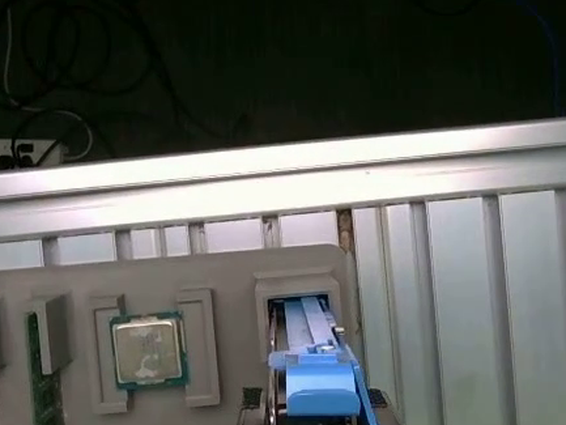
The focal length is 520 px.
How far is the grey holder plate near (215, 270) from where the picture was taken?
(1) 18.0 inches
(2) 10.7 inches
(2)
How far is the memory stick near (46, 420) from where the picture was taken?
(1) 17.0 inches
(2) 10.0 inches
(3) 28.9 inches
(2)
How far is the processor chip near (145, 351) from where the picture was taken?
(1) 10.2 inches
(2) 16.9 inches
(1)
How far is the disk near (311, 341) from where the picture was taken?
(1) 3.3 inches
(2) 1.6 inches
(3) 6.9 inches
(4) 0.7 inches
(3)
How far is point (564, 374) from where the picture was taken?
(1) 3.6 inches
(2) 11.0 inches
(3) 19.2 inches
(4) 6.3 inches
(2)
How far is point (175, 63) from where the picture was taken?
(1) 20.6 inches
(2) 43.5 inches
(2)
